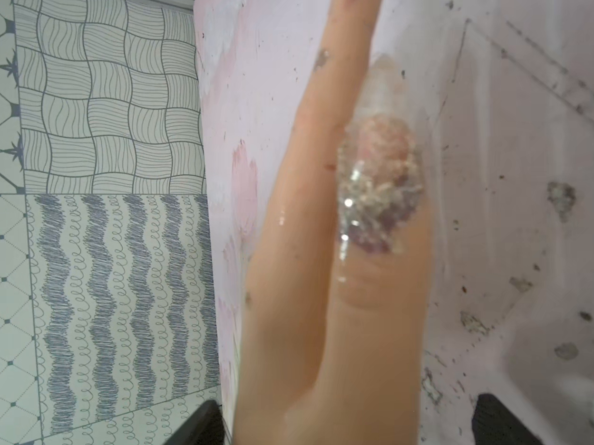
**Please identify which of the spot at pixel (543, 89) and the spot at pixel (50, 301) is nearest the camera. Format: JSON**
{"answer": "spot at pixel (543, 89)"}

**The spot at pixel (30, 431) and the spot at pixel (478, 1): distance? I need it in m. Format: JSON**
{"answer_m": 0.75}

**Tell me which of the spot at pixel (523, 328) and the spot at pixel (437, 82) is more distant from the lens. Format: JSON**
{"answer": "spot at pixel (437, 82)"}

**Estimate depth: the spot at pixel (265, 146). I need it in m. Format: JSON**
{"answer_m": 0.31}

